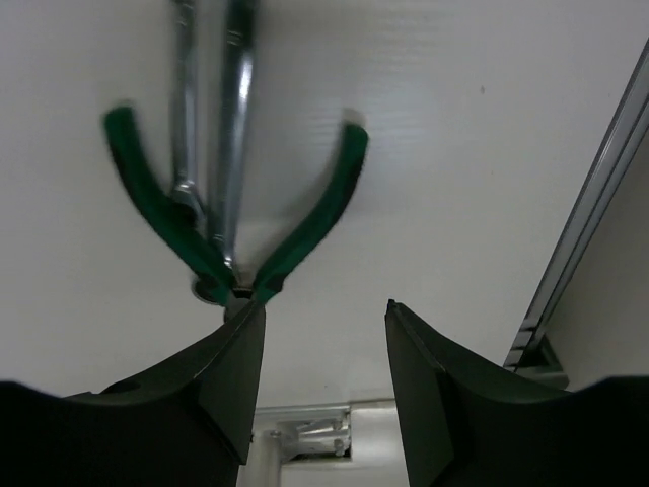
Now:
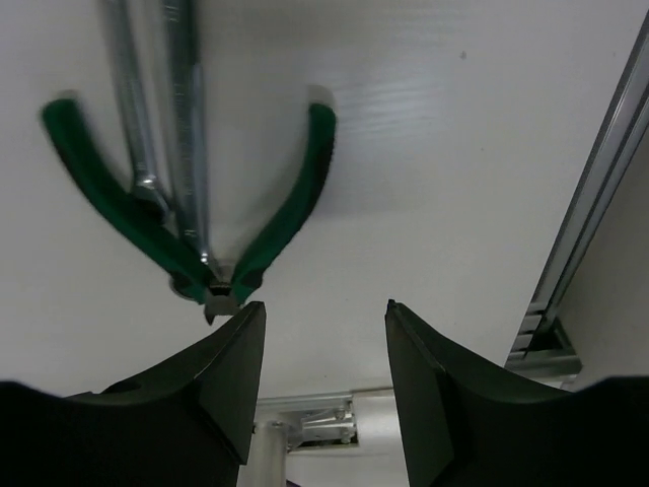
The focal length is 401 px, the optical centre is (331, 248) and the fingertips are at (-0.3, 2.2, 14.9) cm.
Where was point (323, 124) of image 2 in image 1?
[355, 142]
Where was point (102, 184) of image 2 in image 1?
[146, 186]
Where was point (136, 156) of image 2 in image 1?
[178, 163]
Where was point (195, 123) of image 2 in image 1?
[237, 136]
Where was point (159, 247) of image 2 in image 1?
[191, 248]
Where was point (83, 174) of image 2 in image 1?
[133, 176]
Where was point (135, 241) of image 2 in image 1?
[170, 242]
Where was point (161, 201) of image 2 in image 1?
[196, 205]
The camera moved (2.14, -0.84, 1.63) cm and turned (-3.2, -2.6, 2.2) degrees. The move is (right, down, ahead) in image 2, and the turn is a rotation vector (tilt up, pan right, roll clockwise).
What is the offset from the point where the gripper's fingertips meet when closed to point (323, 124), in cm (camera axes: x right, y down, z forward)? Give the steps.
In image 1: (355, 142)
Lens distortion: small
Corrected for the turn = (355, 142) rotated by (3.2, 2.6, -2.2) degrees = (369, 116)
Parallax in x = 369 - 323 = 46 px
Pixels from centre = 369 - 331 = 38 px
Depth = (focal length * move right - pixels from centre * move ahead) / parallax = (401 * 2.14 - 38 * 1.63) / 46 = (858.14 - 61.94) / 46 = 796.2 / 46 = 17.3 cm
Right of the camera = (x - centre x) * depth / focal length = (323 - 331) * 17.3 / 401 = -0.3 cm
Down from the camera = (y - centre y) * depth / focal length = (124 - 248) * 17.3 / 401 = -5.3 cm
Offset = (right, down, depth) - fingertips = (-0.3, -5.3, 17.3) - (-0.3, 2.2, 14.9) = (0.0, -7.5, 2.4) cm
Between the fingers? no
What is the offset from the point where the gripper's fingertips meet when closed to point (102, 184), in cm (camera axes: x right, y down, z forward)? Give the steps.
In image 1: (146, 186)
Lens distortion: small
Corrected for the turn = (146, 186) rotated by (3.2, 2.6, -2.2) degrees = (163, 171)
Parallax in x = 163 - 102 = 61 px
Pixels from centre = 163 - 331 = -168 px
Depth = (focal length * move right - pixels from centre * move ahead) / parallax = (401 * 2.14 - (-168) * 1.63) / 61 = (858.14 - (-273.84)) / 61 = 1131.98 / 61 = 18.6 cm
Right of the camera = (x - centre x) * depth / focal length = (102 - 331) * 18.6 / 401 = -10.6 cm
Down from the camera = (y - centre y) * depth / focal length = (184 - 248) * 18.6 / 401 = -3.0 cm
Offset = (right, down, depth) - fingertips = (-10.6, -3.0, 18.6) - (-0.3, 2.2, 14.9) = (-10.3, -5.2, 3.7) cm
Between the fingers? no
